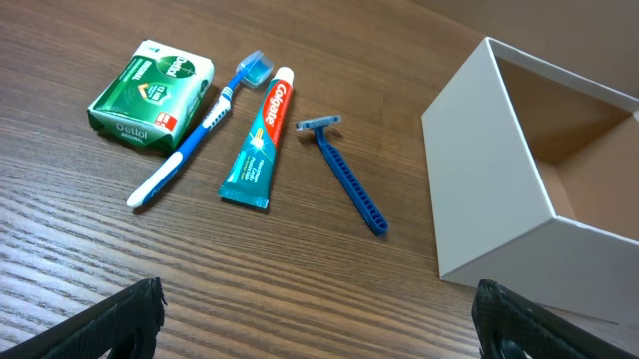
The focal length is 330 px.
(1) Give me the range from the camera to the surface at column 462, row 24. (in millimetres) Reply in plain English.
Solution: That's 554 mm.
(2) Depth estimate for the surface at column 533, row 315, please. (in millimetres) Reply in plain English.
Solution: The camera is 70 mm from the surface at column 533, row 315.
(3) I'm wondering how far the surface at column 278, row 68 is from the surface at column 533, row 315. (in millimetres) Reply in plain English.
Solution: Approximately 308 mm.
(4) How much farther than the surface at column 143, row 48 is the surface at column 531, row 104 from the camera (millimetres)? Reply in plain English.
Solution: It's 78 mm deeper.
